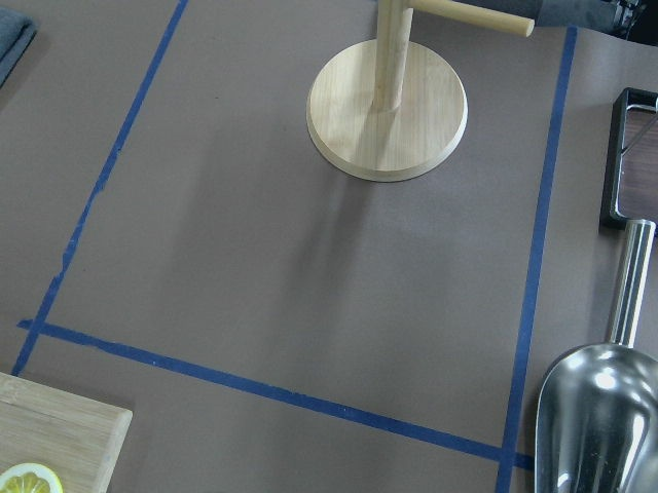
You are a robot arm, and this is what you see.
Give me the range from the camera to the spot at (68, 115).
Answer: 0.477 meters
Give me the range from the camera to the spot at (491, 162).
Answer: 0.433 meters
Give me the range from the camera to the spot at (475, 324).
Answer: 0.389 meters
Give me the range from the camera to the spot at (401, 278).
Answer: 0.405 meters
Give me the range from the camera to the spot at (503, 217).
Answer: 0.416 meters
